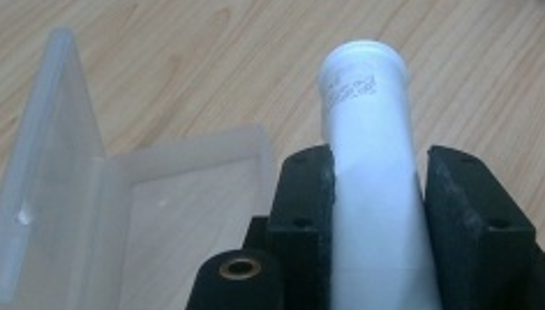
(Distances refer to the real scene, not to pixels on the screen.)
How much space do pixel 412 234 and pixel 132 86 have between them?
223 millimetres

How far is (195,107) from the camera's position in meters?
0.260

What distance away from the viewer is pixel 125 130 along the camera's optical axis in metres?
0.265

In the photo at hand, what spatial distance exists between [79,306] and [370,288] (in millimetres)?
150

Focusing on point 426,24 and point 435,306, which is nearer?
point 435,306

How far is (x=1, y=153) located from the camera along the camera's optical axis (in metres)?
0.282

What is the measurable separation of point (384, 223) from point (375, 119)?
0.124 feet

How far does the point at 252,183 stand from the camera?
0.222 m

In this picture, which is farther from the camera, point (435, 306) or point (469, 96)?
point (469, 96)

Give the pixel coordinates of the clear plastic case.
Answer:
[72,232]

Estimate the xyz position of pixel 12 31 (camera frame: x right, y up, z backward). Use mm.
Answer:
(-167, 80, -351)

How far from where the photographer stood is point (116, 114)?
0.274 meters

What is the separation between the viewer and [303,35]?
26.9 centimetres

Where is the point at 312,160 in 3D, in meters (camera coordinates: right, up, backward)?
(0.008, -0.001, -0.100)

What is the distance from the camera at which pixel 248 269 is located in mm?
75

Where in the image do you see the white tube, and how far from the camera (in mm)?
(372, 209), 96 mm

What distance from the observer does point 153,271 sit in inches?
8.29

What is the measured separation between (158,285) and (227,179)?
0.175 ft

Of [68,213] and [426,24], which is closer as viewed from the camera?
[68,213]
